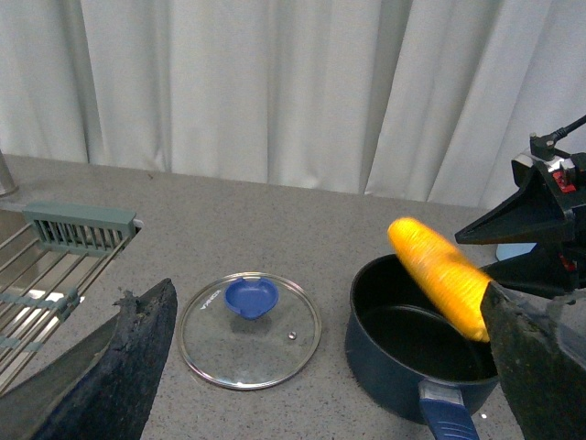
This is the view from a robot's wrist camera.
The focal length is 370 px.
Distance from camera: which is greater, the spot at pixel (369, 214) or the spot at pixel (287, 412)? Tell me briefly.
The spot at pixel (369, 214), I'd say.
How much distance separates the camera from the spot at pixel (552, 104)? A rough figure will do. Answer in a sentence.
That's 0.60 meters.
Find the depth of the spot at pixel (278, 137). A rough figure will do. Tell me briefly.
About 0.70 meters.
